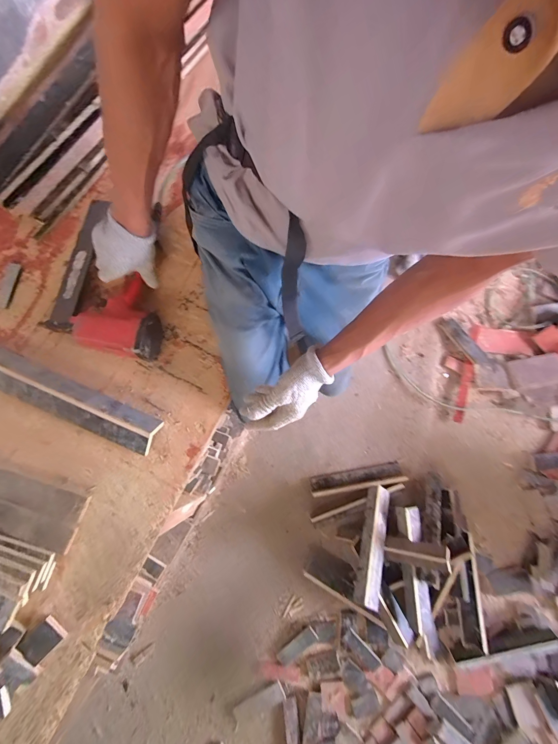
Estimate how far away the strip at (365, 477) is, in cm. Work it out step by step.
Edge pixels: (310, 487), (403, 471)
True size ≈ 38.9 cm
Size in pixels = √((403 − 310)² + (487 − 471)²) = 94 px
Focal length ≈ 300 px
Depth = focal length × true size ÷ size in pixels = 300 × 38.9 ÷ 94 = 124.1 cm
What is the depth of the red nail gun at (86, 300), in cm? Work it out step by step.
Edge pixels: (105, 201), (56, 331)
True size ≈ 29.6 cm
Size in pixels = √((105 − 56)² + (331 − 201)²) = 139 px
Depth = focal length × true size ÷ size in pixels = 300 × 29.6 ÷ 139 = 63.9 cm
